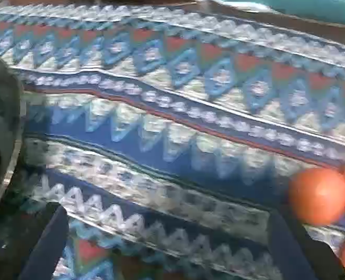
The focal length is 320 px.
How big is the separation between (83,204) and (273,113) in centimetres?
18.0

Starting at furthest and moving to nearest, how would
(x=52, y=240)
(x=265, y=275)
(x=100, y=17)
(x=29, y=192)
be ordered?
1. (x=100, y=17)
2. (x=29, y=192)
3. (x=265, y=275)
4. (x=52, y=240)

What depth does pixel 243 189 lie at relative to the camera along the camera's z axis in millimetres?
257

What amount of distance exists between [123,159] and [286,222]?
0.19m

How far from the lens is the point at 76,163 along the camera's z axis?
26.0 cm

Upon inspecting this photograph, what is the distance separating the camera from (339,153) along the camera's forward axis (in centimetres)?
26.0

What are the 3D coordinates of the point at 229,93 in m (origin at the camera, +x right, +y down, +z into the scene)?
(0.052, -0.042, 0.288)

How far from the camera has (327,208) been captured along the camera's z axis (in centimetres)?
20.9

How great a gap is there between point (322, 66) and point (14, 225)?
31.3 cm

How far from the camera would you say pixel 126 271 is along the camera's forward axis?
22.9 centimetres

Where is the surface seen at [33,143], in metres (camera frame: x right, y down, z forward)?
(-0.133, 0.005, 0.289)

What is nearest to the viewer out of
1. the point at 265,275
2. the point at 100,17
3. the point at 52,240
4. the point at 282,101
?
the point at 52,240

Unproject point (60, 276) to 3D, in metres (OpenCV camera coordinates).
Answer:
(-0.085, 0.106, 0.222)

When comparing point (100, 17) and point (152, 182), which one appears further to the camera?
point (100, 17)

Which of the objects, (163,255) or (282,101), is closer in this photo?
(163,255)

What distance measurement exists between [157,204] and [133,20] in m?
0.19

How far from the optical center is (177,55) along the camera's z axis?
0.986 ft

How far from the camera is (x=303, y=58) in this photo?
281 mm

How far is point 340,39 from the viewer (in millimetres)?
403

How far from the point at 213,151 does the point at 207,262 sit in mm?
92

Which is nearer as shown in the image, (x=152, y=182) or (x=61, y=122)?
(x=152, y=182)

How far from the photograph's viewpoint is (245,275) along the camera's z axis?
22.9 cm

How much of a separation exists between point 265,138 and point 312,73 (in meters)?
0.08
